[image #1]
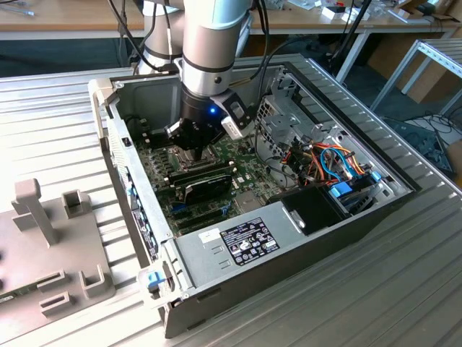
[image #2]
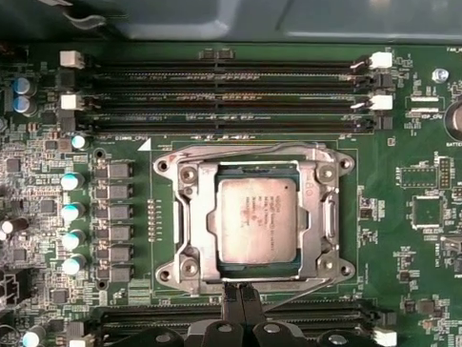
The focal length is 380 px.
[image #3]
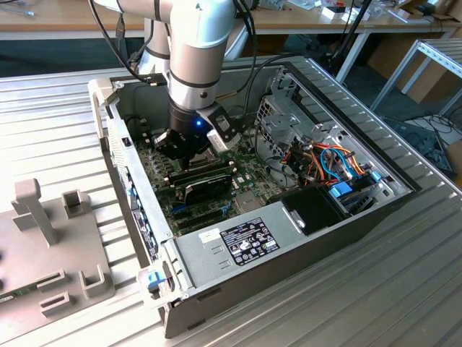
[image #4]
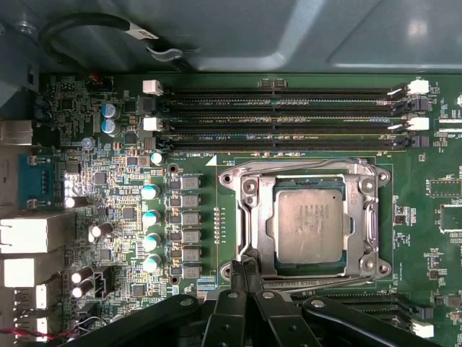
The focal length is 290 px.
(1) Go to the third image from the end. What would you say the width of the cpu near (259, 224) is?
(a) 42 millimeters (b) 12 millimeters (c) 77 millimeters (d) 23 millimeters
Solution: a
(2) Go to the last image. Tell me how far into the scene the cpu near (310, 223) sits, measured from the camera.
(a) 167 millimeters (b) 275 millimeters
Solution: a
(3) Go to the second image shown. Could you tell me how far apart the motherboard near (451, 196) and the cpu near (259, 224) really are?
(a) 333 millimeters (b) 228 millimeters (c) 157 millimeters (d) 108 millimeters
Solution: d
